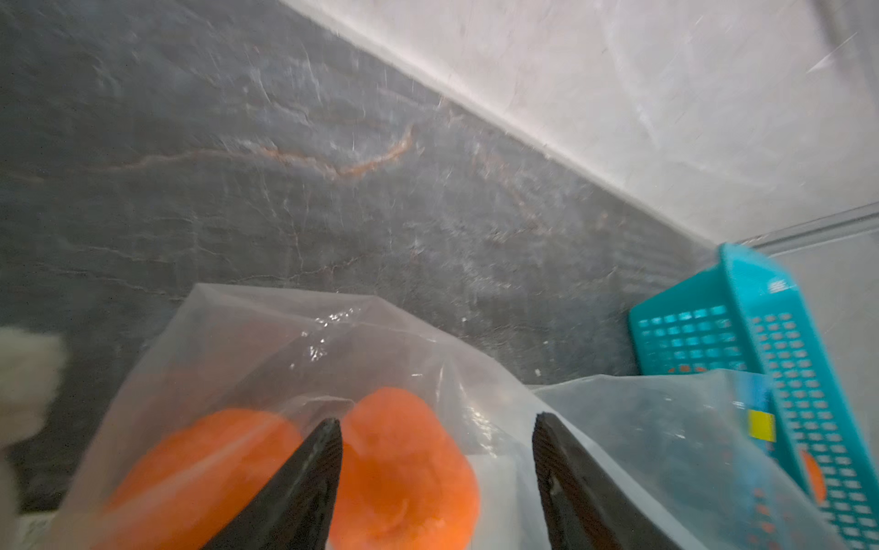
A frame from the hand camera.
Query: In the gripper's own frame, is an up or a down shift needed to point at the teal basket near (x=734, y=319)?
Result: down
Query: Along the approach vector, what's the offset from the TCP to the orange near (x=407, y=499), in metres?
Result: 0.007 m
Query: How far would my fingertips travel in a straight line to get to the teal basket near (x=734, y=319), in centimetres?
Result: 28.4 cm
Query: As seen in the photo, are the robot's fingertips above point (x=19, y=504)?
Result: yes
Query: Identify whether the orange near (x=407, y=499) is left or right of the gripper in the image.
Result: left
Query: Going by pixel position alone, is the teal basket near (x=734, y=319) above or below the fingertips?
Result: above
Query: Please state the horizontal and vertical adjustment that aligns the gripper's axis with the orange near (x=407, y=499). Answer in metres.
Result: left by 0.012 m and down by 0.045 m
